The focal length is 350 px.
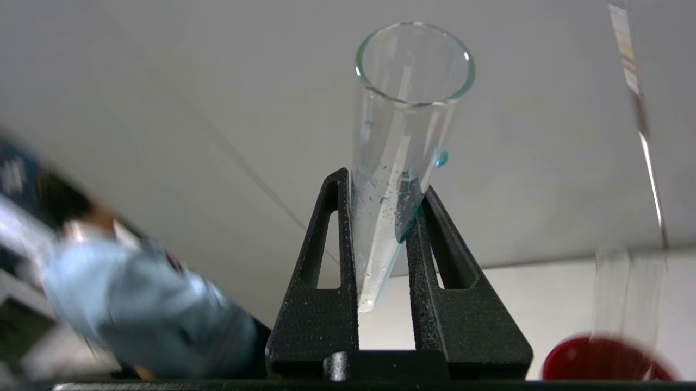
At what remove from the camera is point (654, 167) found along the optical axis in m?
0.311

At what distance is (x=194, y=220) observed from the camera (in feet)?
1.999

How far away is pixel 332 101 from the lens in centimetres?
35.5

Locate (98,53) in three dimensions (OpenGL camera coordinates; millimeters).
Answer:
(-277, 157, -390)

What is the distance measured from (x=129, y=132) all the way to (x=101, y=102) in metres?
0.048

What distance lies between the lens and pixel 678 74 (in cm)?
25.5

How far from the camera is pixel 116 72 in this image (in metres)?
0.404

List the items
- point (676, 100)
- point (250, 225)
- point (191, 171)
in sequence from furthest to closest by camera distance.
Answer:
point (250, 225) > point (191, 171) > point (676, 100)

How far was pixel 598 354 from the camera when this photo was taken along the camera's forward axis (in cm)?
27.1

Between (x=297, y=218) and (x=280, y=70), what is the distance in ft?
0.782

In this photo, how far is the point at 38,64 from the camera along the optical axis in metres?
0.429

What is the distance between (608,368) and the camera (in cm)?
26.5

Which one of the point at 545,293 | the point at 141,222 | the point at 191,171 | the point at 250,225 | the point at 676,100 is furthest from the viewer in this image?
the point at 141,222

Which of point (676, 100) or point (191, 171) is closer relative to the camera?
point (676, 100)

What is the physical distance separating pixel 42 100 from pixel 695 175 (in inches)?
29.66

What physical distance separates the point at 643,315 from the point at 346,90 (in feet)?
1.193

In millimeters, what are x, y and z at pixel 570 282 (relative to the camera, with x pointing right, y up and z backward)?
(261, -103, -402)

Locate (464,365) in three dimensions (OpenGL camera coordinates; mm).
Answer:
(23, -32, -65)

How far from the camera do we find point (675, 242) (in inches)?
14.42

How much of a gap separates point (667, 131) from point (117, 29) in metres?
0.520

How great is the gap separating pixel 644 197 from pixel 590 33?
0.603 ft

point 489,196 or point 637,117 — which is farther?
point 489,196

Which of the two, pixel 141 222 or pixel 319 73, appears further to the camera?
pixel 141 222
